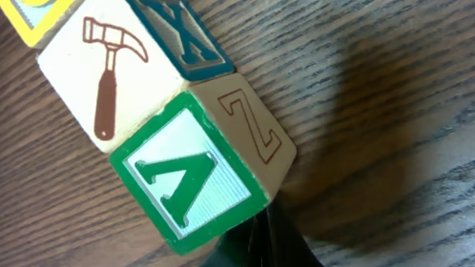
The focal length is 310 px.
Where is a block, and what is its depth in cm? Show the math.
Position in the image: (202, 163)
Edge pixels: (166, 106), (248, 217)
Apparent span = √((248 - 166)² + (217 - 106)²) = 138 px
Real span ≈ 3.0 cm
Distance = focal length × real span / apparent span = 310 × 3.0 / 138 = 6.7 cm
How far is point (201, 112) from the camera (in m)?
0.066
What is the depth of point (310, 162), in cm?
9.3
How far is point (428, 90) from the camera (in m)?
0.080
